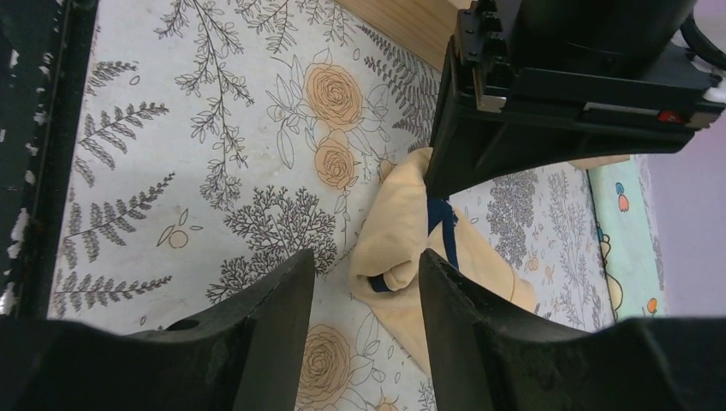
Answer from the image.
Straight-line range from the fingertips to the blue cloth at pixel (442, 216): 0.10 meters.
